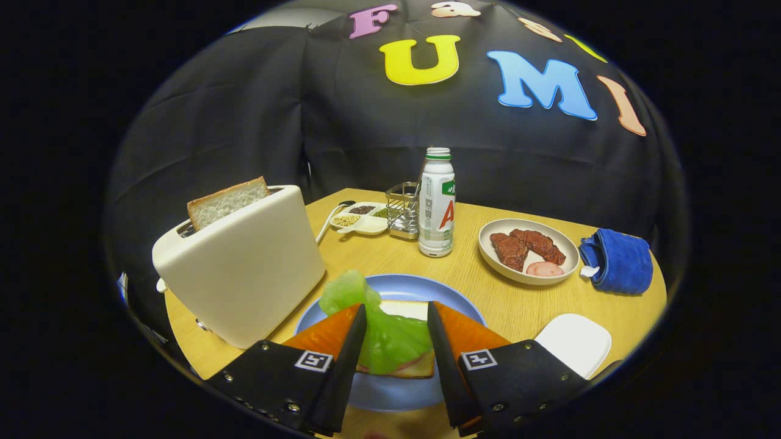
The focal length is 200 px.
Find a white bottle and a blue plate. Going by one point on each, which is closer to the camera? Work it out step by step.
White bottle: pixel (437, 204), depth ≈ 31.3 cm
Blue plate: pixel (454, 302), depth ≈ 22.2 cm
Compare the depths: 22.2 < 31.3
Answer: blue plate
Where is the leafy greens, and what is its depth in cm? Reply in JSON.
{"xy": [381, 326], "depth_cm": 12.3}
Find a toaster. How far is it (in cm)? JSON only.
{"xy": [244, 266], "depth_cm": 15.8}
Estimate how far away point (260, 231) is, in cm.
17.8
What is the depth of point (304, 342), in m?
0.08
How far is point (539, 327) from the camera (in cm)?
18.0
